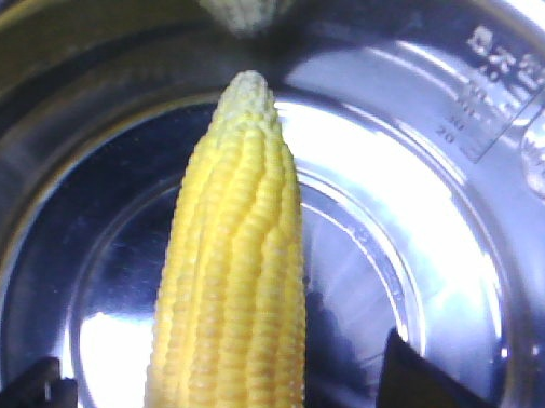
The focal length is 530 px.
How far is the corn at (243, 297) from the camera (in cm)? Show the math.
True size ≈ 4.6 cm
Endpoints: (159, 292), (304, 301)
Apparent size = √((304 − 159)² + (301 − 292)²) = 145 px
Distance = focal length × true size ÷ apparent size = 530 × 4.6 ÷ 145 = 16.8 cm
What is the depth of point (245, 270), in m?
0.160
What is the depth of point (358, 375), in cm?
19.5
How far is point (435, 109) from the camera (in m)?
0.182
